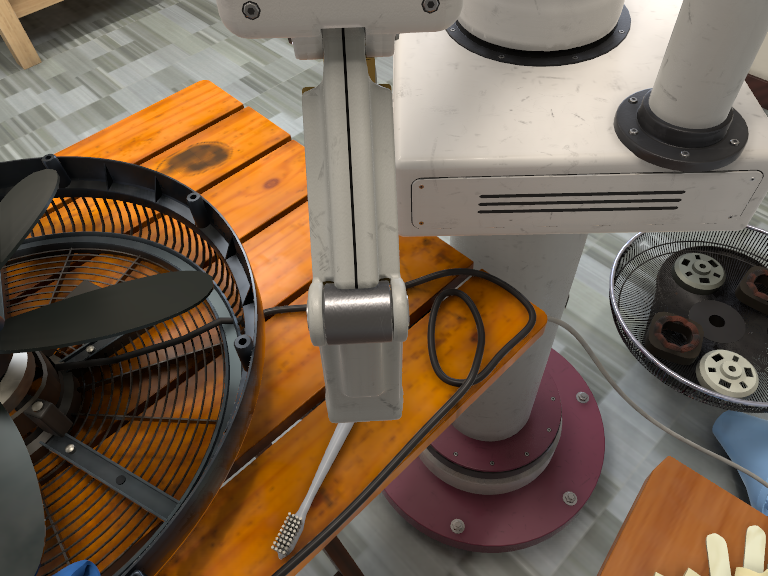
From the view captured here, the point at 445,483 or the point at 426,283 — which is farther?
the point at 445,483

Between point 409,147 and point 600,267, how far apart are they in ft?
3.86

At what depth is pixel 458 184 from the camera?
1.419 ft

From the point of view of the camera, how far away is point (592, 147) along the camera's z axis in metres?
0.42

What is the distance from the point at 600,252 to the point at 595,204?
1139 mm

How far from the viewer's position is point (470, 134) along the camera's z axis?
0.44 meters

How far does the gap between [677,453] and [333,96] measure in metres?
1.25

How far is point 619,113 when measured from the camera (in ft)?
1.42

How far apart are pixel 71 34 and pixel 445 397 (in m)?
2.52

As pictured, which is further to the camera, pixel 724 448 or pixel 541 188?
pixel 724 448

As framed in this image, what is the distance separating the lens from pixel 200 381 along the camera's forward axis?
50.6cm

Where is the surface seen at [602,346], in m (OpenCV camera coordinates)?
(0.496, 0.133, 1.341)

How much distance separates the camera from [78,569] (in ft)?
1.12

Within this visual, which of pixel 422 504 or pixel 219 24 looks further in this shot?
pixel 219 24

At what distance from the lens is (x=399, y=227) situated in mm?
473

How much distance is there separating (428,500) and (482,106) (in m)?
0.84

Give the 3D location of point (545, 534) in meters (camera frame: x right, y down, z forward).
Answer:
(0.288, 0.440, 1.054)

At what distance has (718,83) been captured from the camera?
37.0 centimetres

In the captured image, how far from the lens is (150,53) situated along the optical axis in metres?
2.23

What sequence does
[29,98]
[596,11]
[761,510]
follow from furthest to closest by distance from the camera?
[29,98] → [761,510] → [596,11]

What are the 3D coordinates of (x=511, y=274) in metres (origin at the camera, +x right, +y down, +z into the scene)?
(0.151, -0.016, 0.699)

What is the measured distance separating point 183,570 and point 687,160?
1.462 ft

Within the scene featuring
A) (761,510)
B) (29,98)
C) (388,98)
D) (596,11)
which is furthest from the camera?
(29,98)
